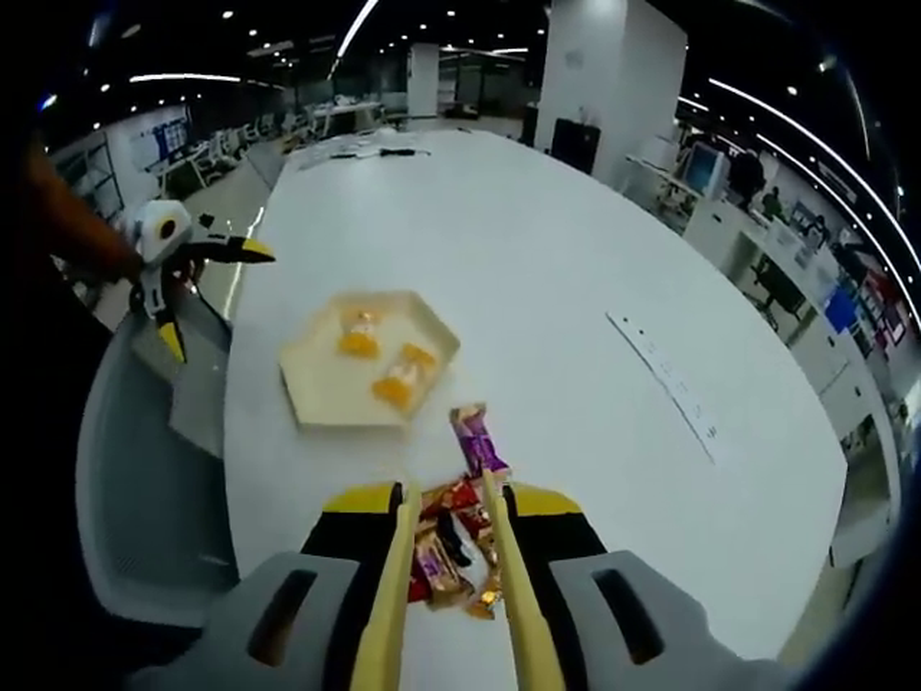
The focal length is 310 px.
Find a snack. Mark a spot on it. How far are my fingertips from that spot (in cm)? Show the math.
Where the fingertips would meet: pixel (479, 476), depth ≈ 12.8 cm
Snack: pixel (413, 366), depth ≈ 33.9 cm
Forward = object depth − fingertip depth = 33.9 − 12.8 = 21.1 cm
Right of the fingertips ≈ -5.7 cm
Down from the fingertips ≈ -3.9 cm
Total distance = √(forward² + right² + down²) = √(21.1² + (-5.7)² + (-3.9)²) = 22.2 cm
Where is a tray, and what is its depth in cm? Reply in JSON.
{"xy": [327, 382], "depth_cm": 33.8}
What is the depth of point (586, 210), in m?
0.742
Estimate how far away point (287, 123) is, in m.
3.885
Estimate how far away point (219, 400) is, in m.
0.322
